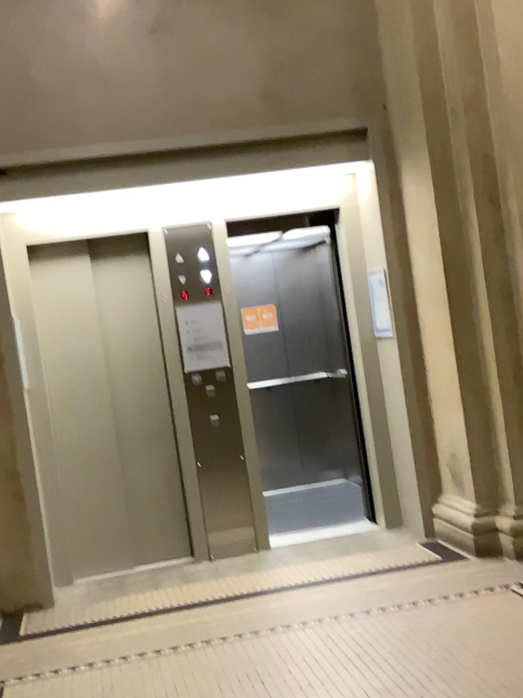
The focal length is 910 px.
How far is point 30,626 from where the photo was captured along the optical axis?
4831mm

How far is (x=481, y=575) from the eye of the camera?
468 cm

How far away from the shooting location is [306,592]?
4888 millimetres

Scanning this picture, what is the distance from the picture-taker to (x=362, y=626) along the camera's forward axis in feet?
14.0

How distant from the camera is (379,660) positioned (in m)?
3.84

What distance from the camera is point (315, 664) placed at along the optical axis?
387cm
